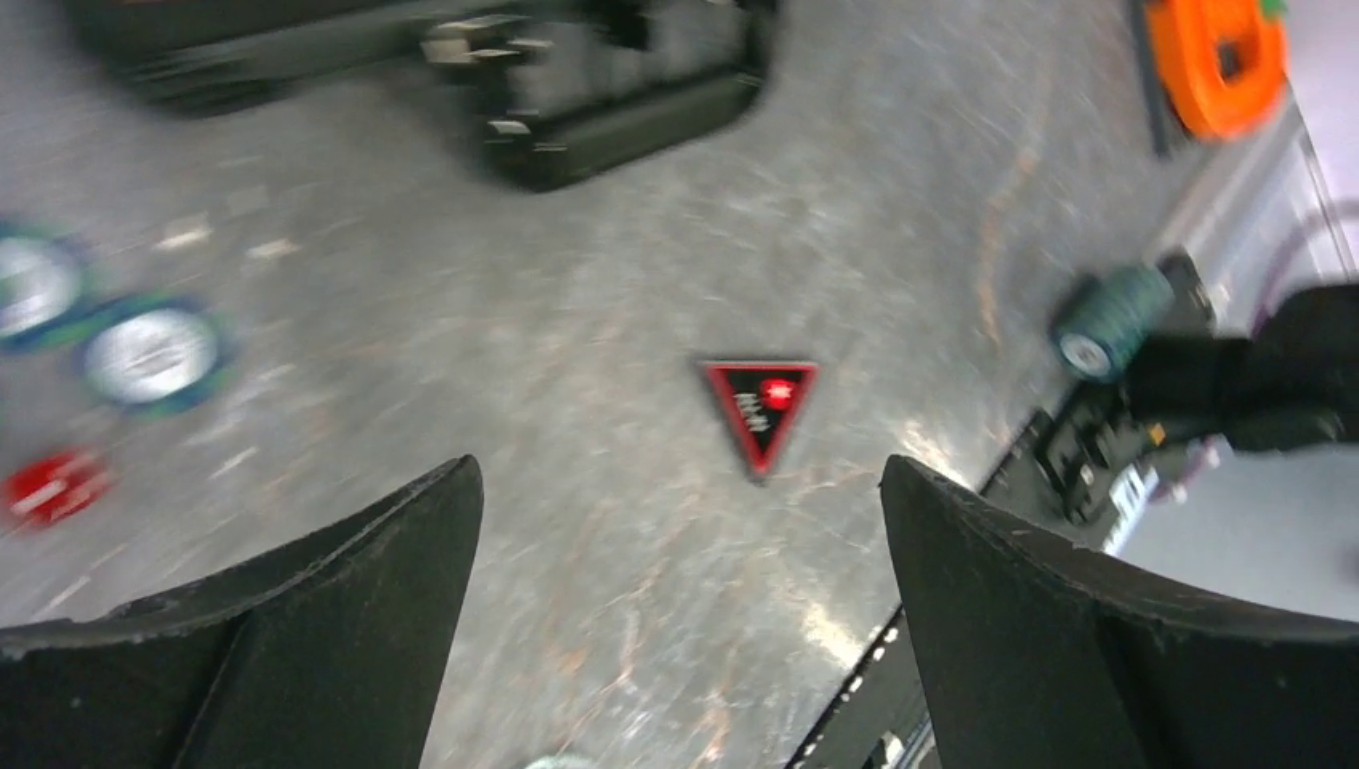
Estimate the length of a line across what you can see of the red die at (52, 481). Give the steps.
Real size ~ 1.9 cm
Edges: (42, 458), (68, 517)
Size in pixels = sqrt((68 - 42)**2 + (517 - 458)**2) = 64 px
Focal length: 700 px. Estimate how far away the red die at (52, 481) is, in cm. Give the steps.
Depth = focal length * real size / size in pixels = 700 * 1.9 / 64 = 20.8 cm
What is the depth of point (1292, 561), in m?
0.598
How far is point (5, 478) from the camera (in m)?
0.207
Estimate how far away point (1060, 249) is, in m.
0.432
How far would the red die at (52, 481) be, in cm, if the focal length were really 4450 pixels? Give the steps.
Depth = focal length * real size / size in pixels = 4450 * 1.9 / 64 = 132.1 cm
